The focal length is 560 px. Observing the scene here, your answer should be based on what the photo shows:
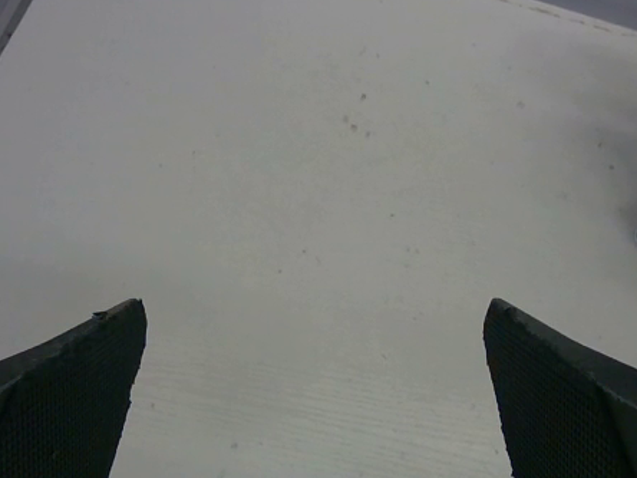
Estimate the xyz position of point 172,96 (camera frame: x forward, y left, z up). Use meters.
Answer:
(0.483, 0.124, 0.121)

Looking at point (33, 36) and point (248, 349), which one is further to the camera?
point (33, 36)

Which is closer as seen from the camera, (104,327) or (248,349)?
(104,327)

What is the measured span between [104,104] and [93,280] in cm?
15.6

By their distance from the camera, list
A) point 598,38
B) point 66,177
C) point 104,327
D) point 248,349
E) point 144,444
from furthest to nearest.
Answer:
1. point 598,38
2. point 66,177
3. point 248,349
4. point 144,444
5. point 104,327

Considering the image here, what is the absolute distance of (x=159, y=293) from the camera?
0.41 m

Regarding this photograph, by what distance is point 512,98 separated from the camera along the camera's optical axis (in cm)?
55.0

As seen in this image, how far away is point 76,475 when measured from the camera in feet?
0.35

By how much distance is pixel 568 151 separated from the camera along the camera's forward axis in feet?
1.75

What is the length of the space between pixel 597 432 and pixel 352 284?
1.158 ft

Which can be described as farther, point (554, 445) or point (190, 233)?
point (190, 233)

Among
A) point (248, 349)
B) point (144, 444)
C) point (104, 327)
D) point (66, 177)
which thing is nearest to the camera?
point (104, 327)

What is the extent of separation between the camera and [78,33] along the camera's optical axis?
1.624 feet

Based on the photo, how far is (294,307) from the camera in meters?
0.42

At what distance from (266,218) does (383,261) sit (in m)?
0.10

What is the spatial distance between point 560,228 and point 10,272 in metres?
0.44

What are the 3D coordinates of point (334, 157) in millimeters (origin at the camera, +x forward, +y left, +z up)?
(485, -15, 70)

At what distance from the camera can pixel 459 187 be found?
0.49 metres

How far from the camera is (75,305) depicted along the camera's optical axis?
1.298ft

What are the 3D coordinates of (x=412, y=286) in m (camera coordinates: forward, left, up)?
(0.444, -0.075, -0.038)

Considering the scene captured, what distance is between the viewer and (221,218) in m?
0.44

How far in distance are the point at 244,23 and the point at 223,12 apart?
0.02 metres

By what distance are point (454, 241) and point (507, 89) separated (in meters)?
0.19
